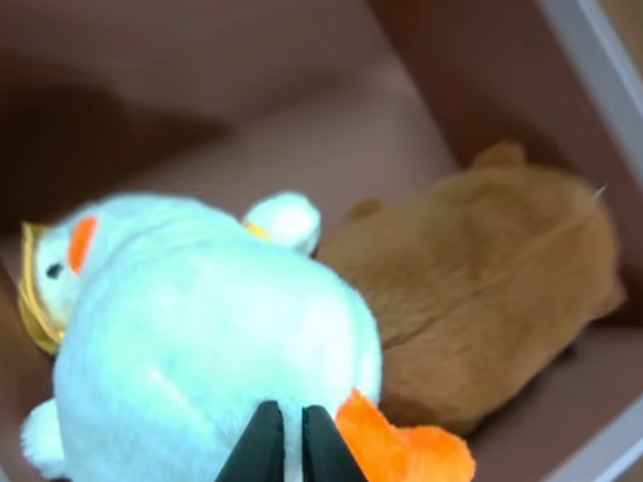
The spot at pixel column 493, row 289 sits 13.4 cm from the camera.
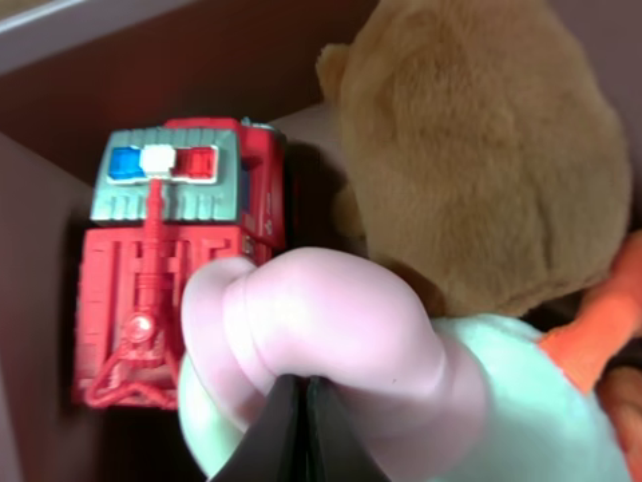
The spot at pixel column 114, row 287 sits 11.3 cm from the camera.
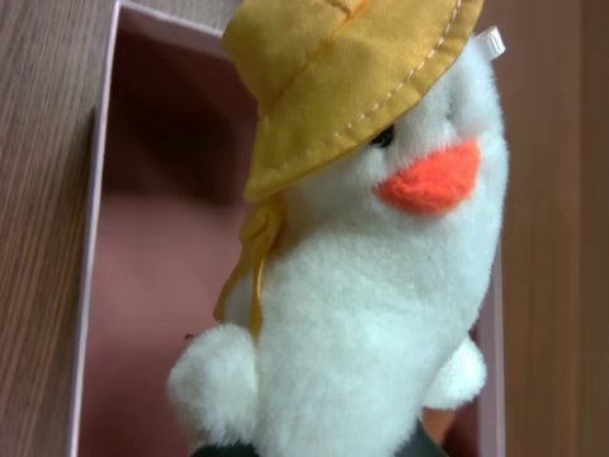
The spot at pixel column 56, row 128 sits 20.1 cm from the camera.
